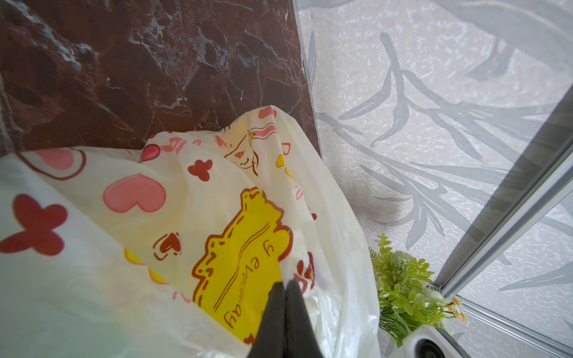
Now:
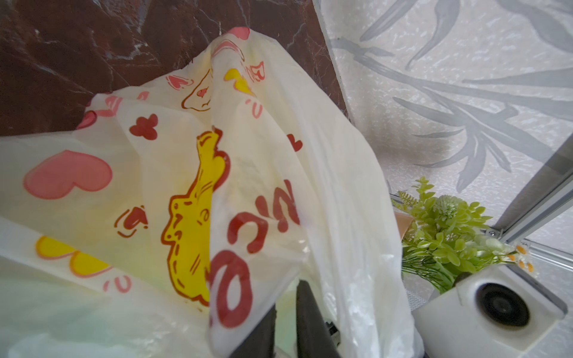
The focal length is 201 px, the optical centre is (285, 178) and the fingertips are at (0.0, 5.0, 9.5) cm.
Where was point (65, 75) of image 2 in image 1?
[117, 113]
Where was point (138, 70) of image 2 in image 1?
[174, 117]
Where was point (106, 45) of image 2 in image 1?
[155, 96]
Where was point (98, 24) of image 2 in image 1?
[155, 79]
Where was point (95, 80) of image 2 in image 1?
[139, 120]
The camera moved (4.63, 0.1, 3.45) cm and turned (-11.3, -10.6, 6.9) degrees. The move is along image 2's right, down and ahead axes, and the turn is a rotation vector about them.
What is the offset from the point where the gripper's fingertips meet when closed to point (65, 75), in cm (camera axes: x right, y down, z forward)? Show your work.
Match in image 1: (117, 113)
Lens distortion: small
Without the rotation = (117, 113) rotated by (11.3, 10.6, -6.9) degrees = (155, 96)
Parallax in x = 155 − 65 = 90 px
Pixels from centre = 155 − 285 = -130 px
Depth = (focal length × move right − pixels from centre × move ahead) ÷ parallax = (201 × 4.63 − (-130) × 3.45) ÷ 90 = (930.63 − (-448.5)) ÷ 90 = 1379.13 ÷ 90 = 15.3 cm
Right of the camera ≈ -16.8 cm
Down from the camera ≈ -7.4 cm
Offset = (right, down, depth) − fingertips = (-16.8, -7.4, 15.3) − (0.0, 5.0, 9.5) = (-16.8, -12.4, 5.8) cm
Between the fingers? no
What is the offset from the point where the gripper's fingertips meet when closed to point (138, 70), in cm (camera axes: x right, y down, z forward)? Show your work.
Match in image 1: (174, 117)
Lens distortion: small
Without the rotation = (174, 117) rotated by (11.3, 10.6, -6.9) degrees = (204, 90)
Parallax in x = 204 − 138 = 66 px
Pixels from centre = 204 − 285 = -81 px
Depth = (focal length × move right − pixels from centre × move ahead) ÷ parallax = (201 × 4.63 − (-81) × 3.45) ÷ 66 = (930.63 − (-279.45)) ÷ 66 = 1210.08 ÷ 66 = 18.3 cm
Right of the camera ≈ -13.4 cm
Down from the camera ≈ -9.2 cm
Offset = (right, down, depth) − fingertips = (-13.4, -9.2, 18.3) − (0.0, 5.0, 9.5) = (-13.4, -14.2, 8.8) cm
Between the fingers? no
